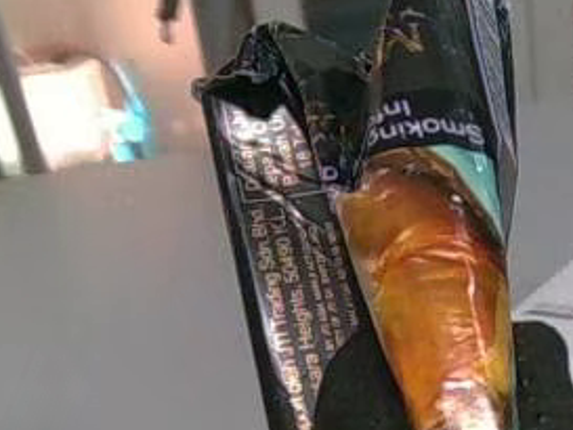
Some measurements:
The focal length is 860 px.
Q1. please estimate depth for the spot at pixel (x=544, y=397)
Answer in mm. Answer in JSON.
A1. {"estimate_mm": 75}

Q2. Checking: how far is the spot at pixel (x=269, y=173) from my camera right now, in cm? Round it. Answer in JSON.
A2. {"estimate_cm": 13}

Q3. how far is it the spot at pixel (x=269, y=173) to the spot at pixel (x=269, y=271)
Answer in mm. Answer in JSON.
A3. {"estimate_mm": 15}

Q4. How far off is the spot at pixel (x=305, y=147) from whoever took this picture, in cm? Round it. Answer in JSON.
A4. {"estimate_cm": 13}

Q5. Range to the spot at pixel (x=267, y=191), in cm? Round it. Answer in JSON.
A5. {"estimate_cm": 13}

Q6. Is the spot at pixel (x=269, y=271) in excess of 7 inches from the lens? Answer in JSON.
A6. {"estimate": false}

